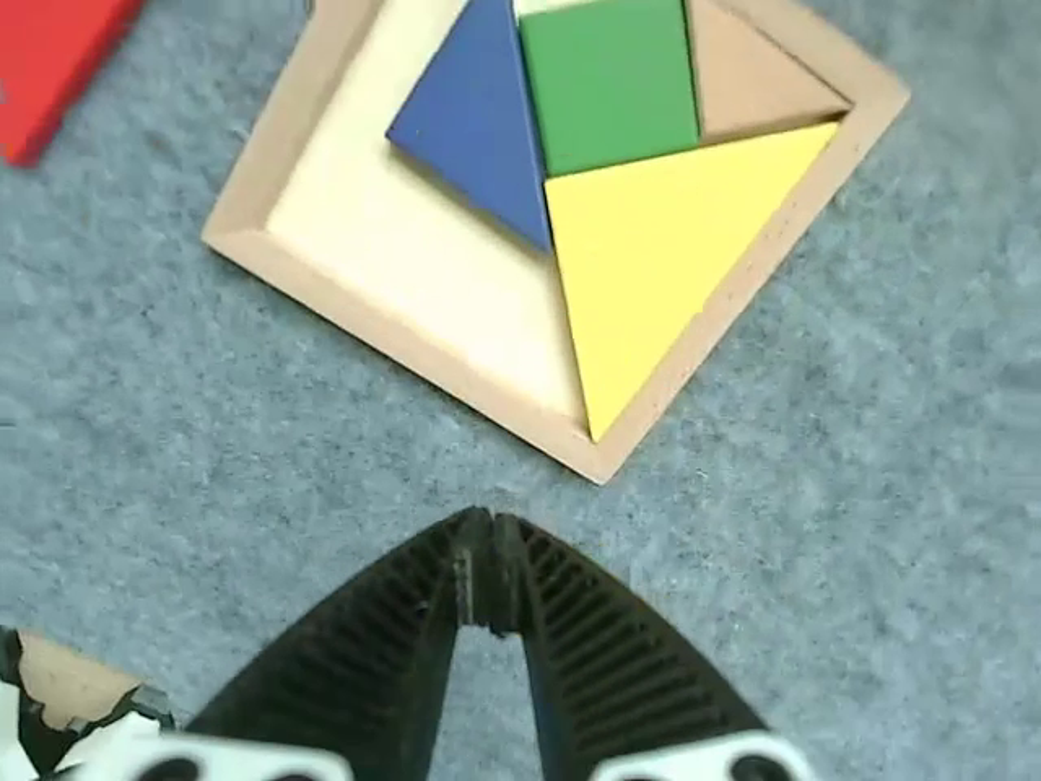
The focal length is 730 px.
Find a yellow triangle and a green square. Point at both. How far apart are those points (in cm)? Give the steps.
Yellow triangle: at (648, 231), depth ≈ 17.4 cm
Green square: at (609, 61), depth ≈ 16.3 cm
Gap across the image ≈ 3.7 cm
Depth gap = 17.4 - 16.3 = 1.1 cm
Distance = √(gap across the image² + depth gap²) = √(3.7² + 1.1²) = 3.9 cm
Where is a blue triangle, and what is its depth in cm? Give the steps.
Pixel: (464, 122)
Edge pixels: (400, 148), (534, 121)
Apparent size = √((534 - 400)² + (148 - 121)²) = 137 px
Actual size ≈ 3.2 cm
Distance = focal length · actual size / apparent size = 730 · 3.2 / 137 = 17.1 cm
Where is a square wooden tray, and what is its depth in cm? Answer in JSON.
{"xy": [322, 212], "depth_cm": 18.0}
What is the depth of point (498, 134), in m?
0.169
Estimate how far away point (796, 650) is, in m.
0.222
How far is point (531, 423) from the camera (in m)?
0.197
